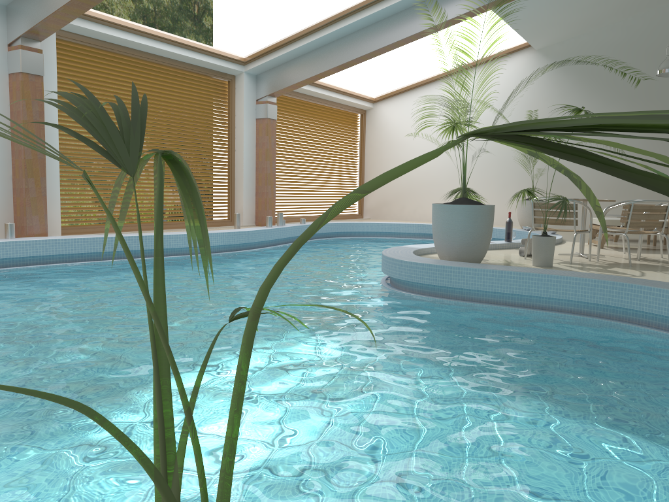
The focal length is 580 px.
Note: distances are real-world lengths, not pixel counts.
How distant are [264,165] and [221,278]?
5648 millimetres

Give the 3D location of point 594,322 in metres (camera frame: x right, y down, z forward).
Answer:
(2.11, 0.58, 4.70)

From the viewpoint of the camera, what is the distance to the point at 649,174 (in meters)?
0.31

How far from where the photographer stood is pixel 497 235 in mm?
11773

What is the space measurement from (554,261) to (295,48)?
6469 mm

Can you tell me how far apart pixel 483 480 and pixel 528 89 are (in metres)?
13.2

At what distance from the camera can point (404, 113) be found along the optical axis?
50.8 ft

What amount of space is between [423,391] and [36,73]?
708 centimetres

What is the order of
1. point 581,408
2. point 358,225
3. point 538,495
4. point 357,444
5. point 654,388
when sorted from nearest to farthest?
point 538,495, point 357,444, point 581,408, point 654,388, point 358,225

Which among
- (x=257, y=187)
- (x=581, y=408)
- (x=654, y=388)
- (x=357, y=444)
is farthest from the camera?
(x=257, y=187)

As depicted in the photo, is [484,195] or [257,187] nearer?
[257,187]

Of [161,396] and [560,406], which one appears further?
[560,406]

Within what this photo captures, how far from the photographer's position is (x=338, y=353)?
3.63 meters

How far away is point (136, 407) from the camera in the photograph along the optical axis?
8.78 ft

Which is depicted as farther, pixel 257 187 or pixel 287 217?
pixel 287 217

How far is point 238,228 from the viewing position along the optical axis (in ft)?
34.4

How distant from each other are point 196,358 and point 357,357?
97 cm

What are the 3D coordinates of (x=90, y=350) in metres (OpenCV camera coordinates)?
(-1.52, 0.61, 3.60)

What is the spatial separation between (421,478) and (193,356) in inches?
73.1

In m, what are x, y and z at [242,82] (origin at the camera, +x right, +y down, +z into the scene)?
(-1.82, -3.33, 11.48)

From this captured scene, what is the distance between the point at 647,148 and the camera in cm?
1250

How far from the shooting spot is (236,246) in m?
9.50

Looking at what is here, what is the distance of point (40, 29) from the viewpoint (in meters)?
7.34
